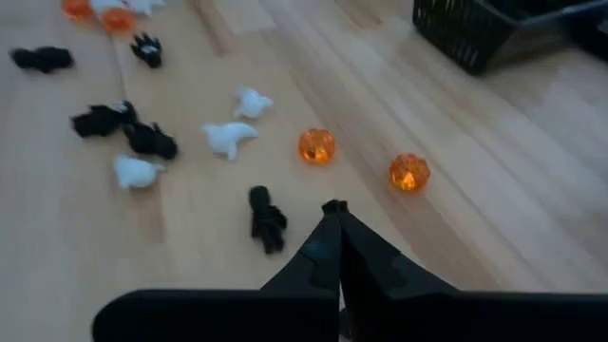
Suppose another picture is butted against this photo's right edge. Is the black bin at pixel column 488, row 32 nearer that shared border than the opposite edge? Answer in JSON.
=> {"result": "yes"}
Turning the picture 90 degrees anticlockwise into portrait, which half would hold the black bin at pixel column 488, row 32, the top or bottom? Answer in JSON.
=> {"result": "top"}
